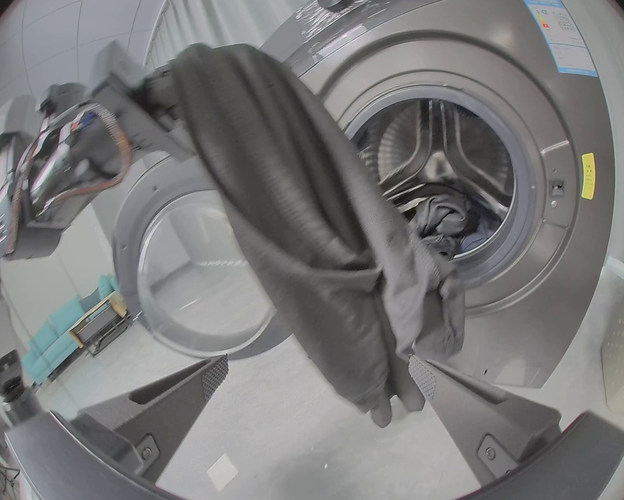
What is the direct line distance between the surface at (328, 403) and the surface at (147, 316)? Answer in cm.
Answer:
Approx. 51.7 cm
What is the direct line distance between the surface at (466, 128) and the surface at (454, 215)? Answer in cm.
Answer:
Approx. 24.4 cm
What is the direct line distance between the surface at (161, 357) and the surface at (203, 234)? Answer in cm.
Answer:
Approx. 112.7 cm
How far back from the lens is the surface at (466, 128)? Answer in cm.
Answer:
Approx. 35.4 cm
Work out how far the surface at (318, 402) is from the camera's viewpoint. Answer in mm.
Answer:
Approx. 472 mm
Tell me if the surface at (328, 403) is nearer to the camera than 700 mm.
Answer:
Yes
